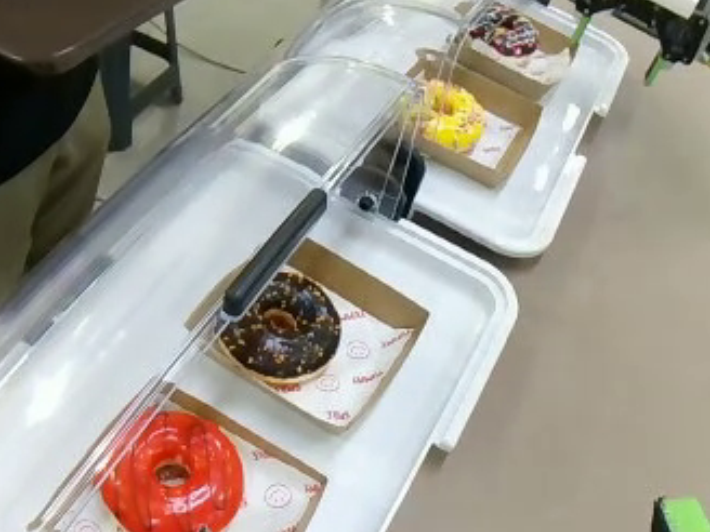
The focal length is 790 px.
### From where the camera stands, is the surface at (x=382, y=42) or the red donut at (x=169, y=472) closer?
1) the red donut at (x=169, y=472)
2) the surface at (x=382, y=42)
1

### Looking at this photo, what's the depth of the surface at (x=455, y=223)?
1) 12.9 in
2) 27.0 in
2

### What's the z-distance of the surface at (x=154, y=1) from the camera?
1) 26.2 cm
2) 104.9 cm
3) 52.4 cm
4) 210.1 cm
3

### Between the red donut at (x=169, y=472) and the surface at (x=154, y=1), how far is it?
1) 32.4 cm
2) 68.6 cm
1

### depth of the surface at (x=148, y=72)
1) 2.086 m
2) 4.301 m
1

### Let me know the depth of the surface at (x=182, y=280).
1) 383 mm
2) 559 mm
1

